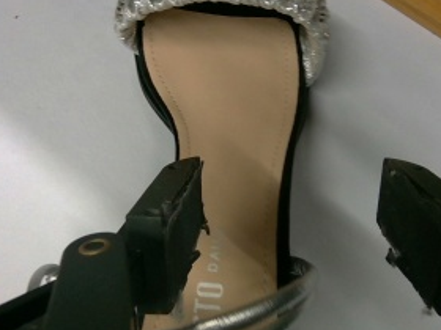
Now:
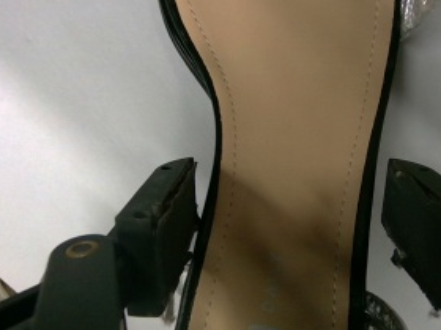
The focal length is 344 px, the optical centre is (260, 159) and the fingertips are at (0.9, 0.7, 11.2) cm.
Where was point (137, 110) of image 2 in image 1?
[119, 153]
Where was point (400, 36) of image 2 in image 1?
[306, 83]
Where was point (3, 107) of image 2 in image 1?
[14, 157]
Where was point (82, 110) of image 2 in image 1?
[76, 155]
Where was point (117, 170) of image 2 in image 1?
[102, 200]
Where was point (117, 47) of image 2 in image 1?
[106, 108]
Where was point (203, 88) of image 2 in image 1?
[168, 127]
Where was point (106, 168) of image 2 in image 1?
[92, 199]
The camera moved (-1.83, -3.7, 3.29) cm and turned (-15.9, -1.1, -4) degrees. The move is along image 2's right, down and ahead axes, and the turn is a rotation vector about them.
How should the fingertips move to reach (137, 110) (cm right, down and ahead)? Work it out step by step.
Match in image 1: (119, 153)
Lens distortion: small
Corrected for the turn = (119, 153) rotated by (15.9, 1.1, 4) degrees = (124, 45)
Disparity in y = 45 - 110 = -65 px
Pixels from centre = 45 - 159 = -114 px
Depth = (focal length × move down - pixels from centre × move ahead) / disparity = (344 × (-3.7) - (-114) × 3.29) / (-65) = (-1272.8 - (-375.06)) / (-65) = -897.74 / (-65) = 13.8 cm
Right of the camera = (x - centre x) × depth / focal length = (137 - 260) × 13.8 / 344 = -4.9 cm
Down from the camera = (y - centre y) × depth / focal length = (110 - 159) × 13.8 / 344 = -2.0 cm
From the fingertips = (right, down, depth) - fingertips = (-4.9, -2.0, 13.8) - (0.9, 0.7, 11.2) = (-5.8, -2.7, 2.6) cm
Would closing now pinch that exact spot? no
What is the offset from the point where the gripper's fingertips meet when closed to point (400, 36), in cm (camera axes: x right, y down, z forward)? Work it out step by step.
Match in image 1: (306, 83)
Lens distortion: small
Corrected for the turn = (306, 83) rotated by (15.9, 1.1, 4) degrees = (328, -23)
Disparity in x = 328 - 400 = -72 px
Pixels from centre = 328 - 260 = 68 px
Depth = (focal length × move right - pixels from centre × move ahead) / disparity = (344 × (-1.83) - 68 × 3.29) / (-72) = (-629.52 - 223.72) / (-72) = -853.24 / (-72) = 11.9 cm
Right of the camera = (x - centre x) × depth / focal length = (400 - 260) × 11.9 / 344 = 4.8 cm
Down from the camera = (y - centre y) × depth / focal length = (36 - 159) × 11.9 / 344 = -4.3 cm
From the fingertips = (right, down, depth) - fingertips = (4.8, -4.3, 11.9) - (0.9, 0.7, 11.2) = (3.9, -5.0, 0.7) cm
Would closing now pinch that exact spot? no
